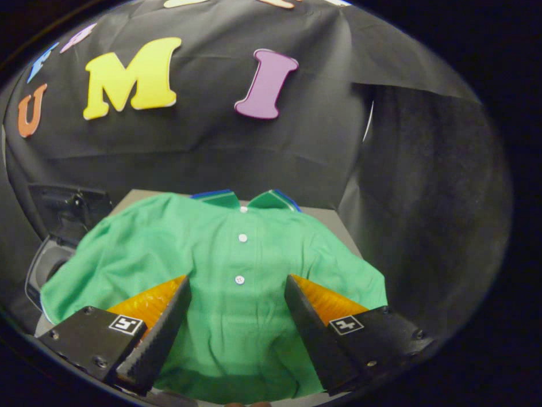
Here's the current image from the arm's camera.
the grey tabletop at (327, 219) depth estimate = 318 mm
the spot at (102, 128) depth estimate = 377 mm
the spot at (114, 179) depth estimate = 527 mm
the spot at (107, 210) depth estimate = 270 mm
the spot at (236, 130) depth estimate = 540 mm
